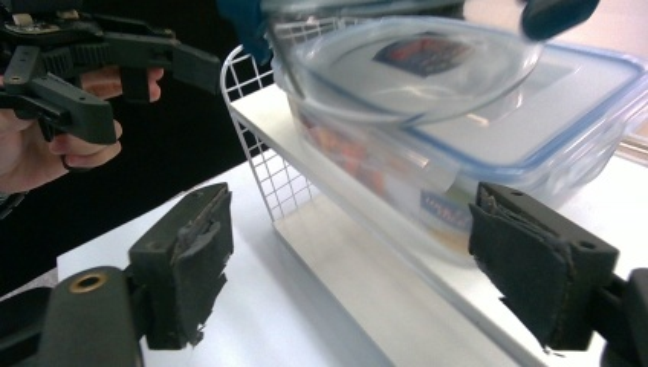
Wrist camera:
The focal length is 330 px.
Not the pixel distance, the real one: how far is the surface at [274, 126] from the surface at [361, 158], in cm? 13.2
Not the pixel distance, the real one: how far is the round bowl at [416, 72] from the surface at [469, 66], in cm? 2.8
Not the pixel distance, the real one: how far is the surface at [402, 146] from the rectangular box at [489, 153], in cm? 3.7
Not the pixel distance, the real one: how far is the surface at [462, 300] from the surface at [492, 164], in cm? 6.9
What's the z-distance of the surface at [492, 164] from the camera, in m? 0.127
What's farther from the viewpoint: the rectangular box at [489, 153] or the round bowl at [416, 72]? round bowl
